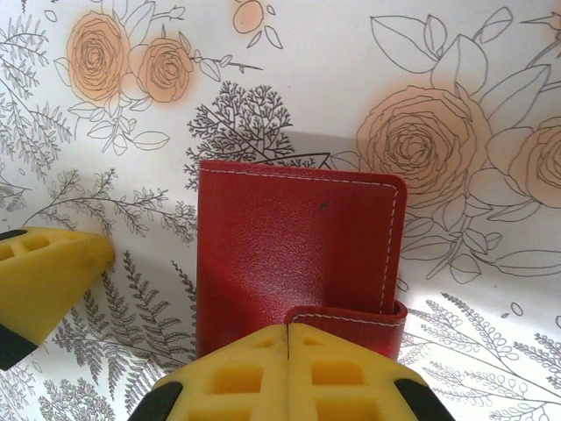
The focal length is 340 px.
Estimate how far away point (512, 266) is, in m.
0.105
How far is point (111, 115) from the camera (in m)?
0.159
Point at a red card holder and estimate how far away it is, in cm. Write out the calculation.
Location: (299, 245)
Endpoints: (197, 258), (398, 260)
Size in the image = sqrt((398 - 197)^2 + (260 - 258)^2) = 201 px
Actual size ≈ 7.2 cm
Distance from the camera = focal length * actual size / size in the image = 340 * 7.2 / 201 = 12.2 cm
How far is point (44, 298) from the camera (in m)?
0.157
